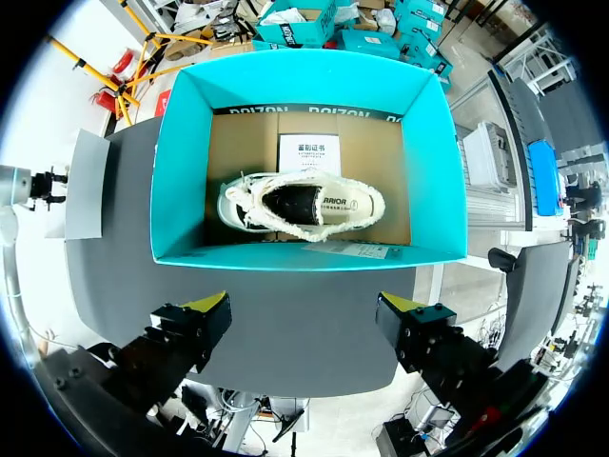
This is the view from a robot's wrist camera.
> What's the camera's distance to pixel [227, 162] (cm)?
Looks like 34 cm.
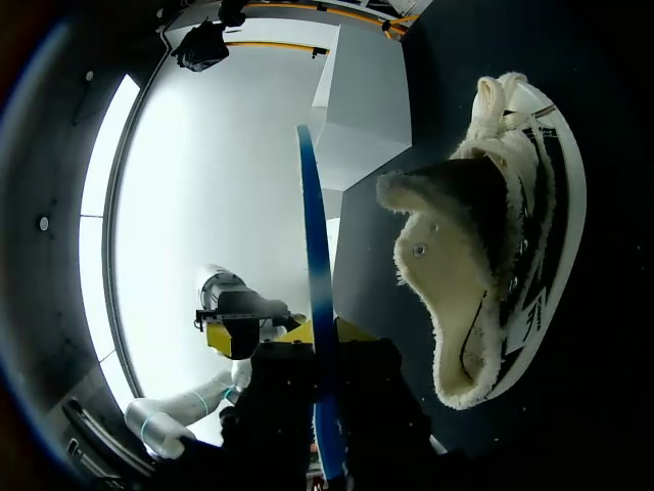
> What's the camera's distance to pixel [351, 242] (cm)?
Looks like 55 cm.
